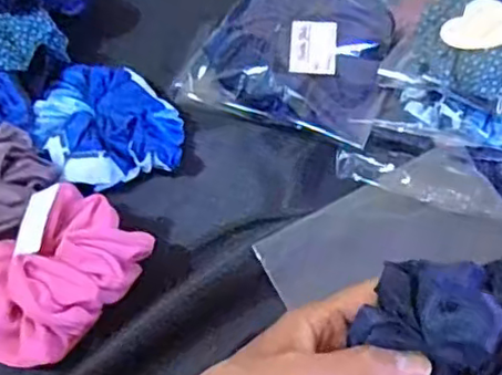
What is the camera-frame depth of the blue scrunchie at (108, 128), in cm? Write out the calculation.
Edges: (31, 129), (184, 129)
Actual span across the line of sight: about 10.9 cm
Apparent span = 184 - 31 = 153 px
Focal length: about 680 px
Depth = focal length * actual span / apparent span = 680 * 10.9 / 153 = 48.4 cm
